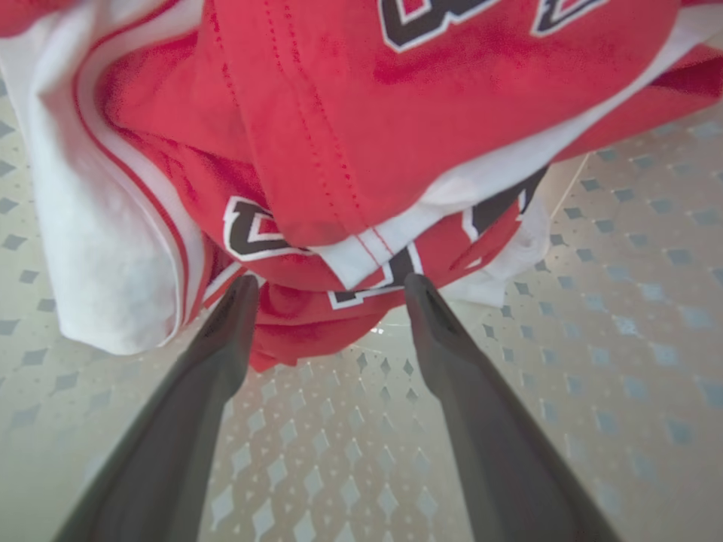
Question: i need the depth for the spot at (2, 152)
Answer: Approximately 117 mm

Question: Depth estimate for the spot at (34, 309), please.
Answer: Approximately 120 mm

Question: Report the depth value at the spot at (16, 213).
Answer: Approximately 123 mm

